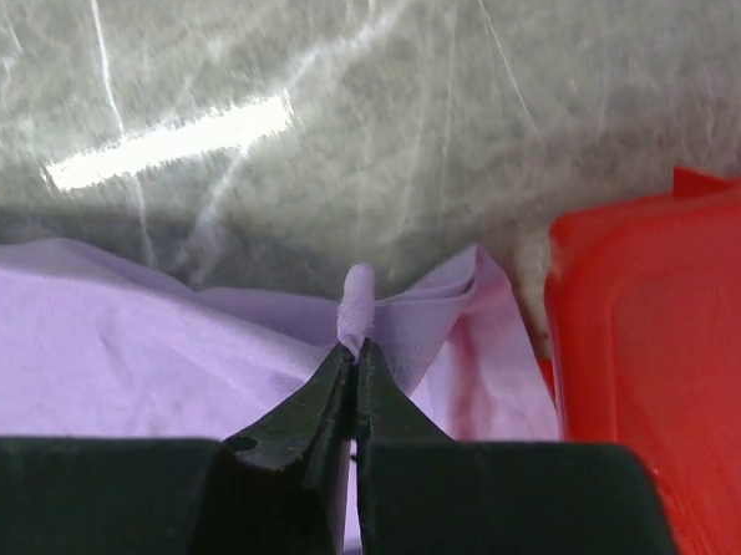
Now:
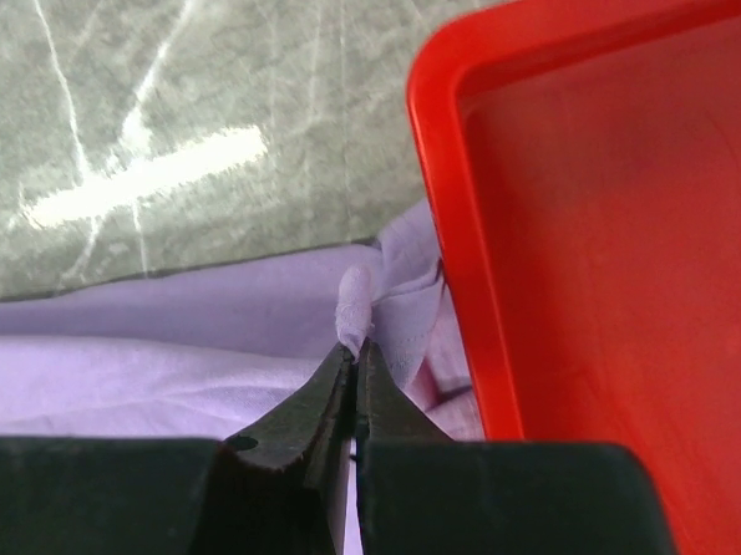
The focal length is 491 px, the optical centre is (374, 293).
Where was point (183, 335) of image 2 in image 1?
hidden
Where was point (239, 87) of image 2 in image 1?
[326, 192]
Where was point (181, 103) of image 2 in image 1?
[260, 204]
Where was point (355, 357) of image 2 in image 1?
on the gripper
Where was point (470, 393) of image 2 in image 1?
hidden
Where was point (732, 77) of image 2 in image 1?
out of view
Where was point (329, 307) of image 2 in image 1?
hidden
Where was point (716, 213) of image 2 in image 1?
out of view
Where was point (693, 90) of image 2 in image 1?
out of view
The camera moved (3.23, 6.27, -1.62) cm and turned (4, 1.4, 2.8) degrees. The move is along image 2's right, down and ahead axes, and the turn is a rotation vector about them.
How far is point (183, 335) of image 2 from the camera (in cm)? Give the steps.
Same point in image 1: hidden, so can't triangulate
Depth by eye ≈ 23.0 cm
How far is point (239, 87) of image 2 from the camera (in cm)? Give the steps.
Same point in image 1: (326, 192)
Lens distortion: small
With the camera's turn undone = (326, 192) rotated by (-4, -1.4, -2.8) degrees = (310, 230)
Disparity in y = 230 − 87 = 143 px
Pixels from centre = 230 − 293 = -63 px
Depth = (focal length × move down − pixels from centre × move ahead) ÷ disparity = (491 × 6.27 − (-63) × (-1.62)) ÷ 143 = (3078.57 − 102.06) ÷ 143 = 2976.51 ÷ 143 = 20.8 cm
